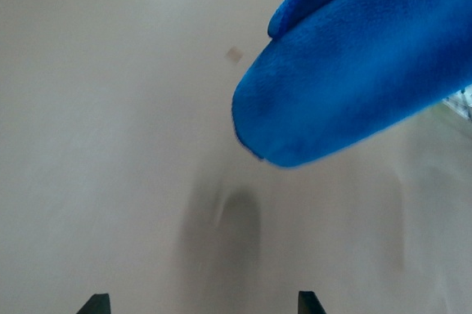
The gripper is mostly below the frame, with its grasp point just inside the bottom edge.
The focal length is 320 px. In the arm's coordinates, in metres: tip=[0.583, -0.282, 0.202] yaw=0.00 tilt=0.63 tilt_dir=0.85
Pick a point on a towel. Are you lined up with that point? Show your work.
Towel: pixel (362, 53)
Where the gripper would land if it went straight down: (132, 302)
Error right in the picture: about 0.103 m
Error up in the picture: about 0.164 m
Picture right, in the arm's axes = (cos(yaw), sin(yaw)) = (cos(0.00), sin(0.00)) = (1.000, 0.000)
Picture up, in the arm's axes = (-sin(yaw), cos(yaw)) = (0.000, 1.000)
Move = error right * picture right + error up * picture up = 0.103 * (1.000, 0.000) + 0.164 * (0.000, 1.000) = (0.103, 0.164) m
New position = tip + move = (0.583, -0.282) + (0.103, 0.164) = (0.686, -0.118) m
Length of the move = sqrt(0.103^2 + 0.164^2) = 0.194 m
Lined up (within 0.02 m)? 0.194 >= 0.02, so no
